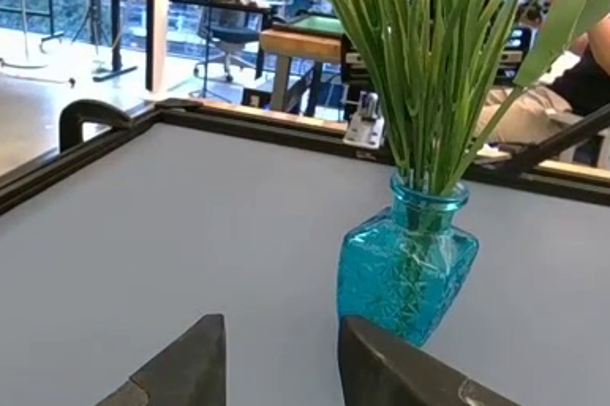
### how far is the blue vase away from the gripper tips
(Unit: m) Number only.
0.210

